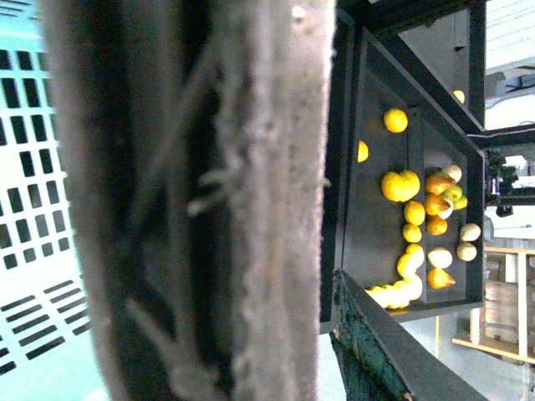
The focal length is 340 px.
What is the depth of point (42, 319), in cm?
24.8
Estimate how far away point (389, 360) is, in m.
0.066
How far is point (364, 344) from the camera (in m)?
0.077
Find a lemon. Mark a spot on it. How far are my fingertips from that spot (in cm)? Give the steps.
Where the fingertips would meet: at (296, 275), depth ≈ 10.2 cm
Lemon: at (415, 212), depth ≈ 101.9 cm
Ahead = object depth − fingertip depth = 101.9 − 10.2 = 91.7 cm
Right of the fingertips ≈ 44.4 cm
Down from the fingertips ≈ 0.3 cm
Distance = √(ahead² + right² + down²) = √(91.7² + 44.4² + 0.3²) = 101.9 cm
